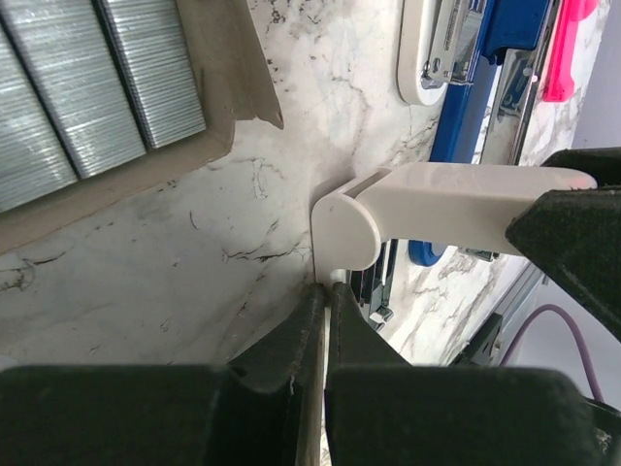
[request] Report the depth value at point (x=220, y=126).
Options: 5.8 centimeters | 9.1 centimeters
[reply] 9.1 centimeters
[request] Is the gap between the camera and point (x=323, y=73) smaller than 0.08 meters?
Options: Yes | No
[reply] No
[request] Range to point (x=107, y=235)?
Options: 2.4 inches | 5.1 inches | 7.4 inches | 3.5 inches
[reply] 3.5 inches
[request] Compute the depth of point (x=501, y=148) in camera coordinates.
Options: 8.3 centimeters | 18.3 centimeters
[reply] 18.3 centimeters
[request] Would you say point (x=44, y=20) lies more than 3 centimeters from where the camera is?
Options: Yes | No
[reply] Yes
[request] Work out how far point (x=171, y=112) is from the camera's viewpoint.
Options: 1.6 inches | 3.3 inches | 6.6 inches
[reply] 3.3 inches
